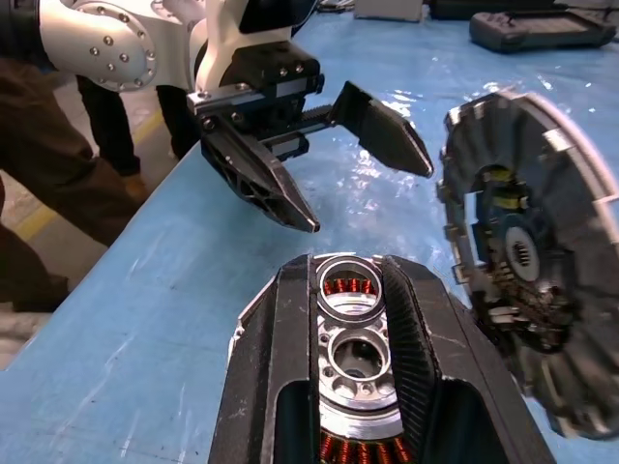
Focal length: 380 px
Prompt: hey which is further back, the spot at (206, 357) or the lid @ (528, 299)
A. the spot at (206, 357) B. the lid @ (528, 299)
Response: A. the spot at (206, 357)

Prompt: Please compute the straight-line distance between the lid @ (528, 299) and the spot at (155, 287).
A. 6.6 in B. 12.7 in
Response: A. 6.6 in

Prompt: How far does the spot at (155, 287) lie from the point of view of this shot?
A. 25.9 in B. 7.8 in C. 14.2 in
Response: B. 7.8 in

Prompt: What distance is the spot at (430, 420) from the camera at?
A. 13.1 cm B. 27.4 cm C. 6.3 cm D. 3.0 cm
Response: C. 6.3 cm

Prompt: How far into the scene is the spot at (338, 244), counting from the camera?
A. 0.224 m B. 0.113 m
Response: A. 0.224 m

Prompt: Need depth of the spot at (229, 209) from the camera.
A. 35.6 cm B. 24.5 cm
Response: B. 24.5 cm

